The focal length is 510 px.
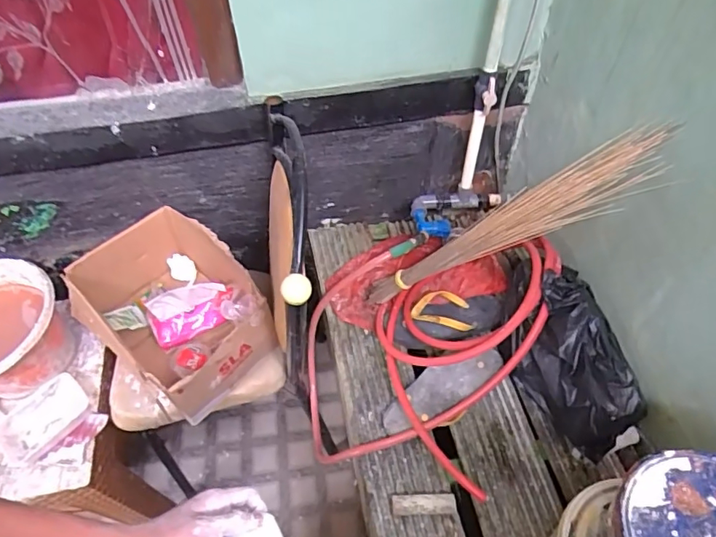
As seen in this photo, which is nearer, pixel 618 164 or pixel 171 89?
pixel 618 164

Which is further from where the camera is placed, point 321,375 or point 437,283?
point 321,375

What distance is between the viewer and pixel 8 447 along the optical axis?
3.289 ft

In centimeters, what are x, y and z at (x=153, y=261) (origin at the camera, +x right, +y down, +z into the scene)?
(-45.6, -1.5, 114.9)

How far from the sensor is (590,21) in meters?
0.789

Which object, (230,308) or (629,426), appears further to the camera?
(230,308)

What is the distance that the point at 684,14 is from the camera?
1.969ft

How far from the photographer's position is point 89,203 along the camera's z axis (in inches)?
40.45

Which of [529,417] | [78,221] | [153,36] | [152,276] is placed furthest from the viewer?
[152,276]

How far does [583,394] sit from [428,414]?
0.263 meters

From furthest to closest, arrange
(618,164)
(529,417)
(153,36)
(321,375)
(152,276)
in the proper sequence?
(321,375) > (152,276) > (529,417) > (153,36) > (618,164)

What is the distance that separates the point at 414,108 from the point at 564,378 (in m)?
0.564

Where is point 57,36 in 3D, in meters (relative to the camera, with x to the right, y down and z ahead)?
(-0.515, -0.398, 0.879)

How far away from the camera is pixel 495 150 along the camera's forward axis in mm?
1132

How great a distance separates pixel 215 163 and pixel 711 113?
810 mm

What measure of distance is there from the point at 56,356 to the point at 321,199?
634 mm

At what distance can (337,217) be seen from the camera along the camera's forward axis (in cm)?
122.4

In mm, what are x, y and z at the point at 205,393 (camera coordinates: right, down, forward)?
(-278, 227, 936)

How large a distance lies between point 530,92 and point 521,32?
0.602ft

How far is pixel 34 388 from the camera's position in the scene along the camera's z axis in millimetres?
1050

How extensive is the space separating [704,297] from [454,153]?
589mm

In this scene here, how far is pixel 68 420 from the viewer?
104.2cm

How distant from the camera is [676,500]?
1.695ft
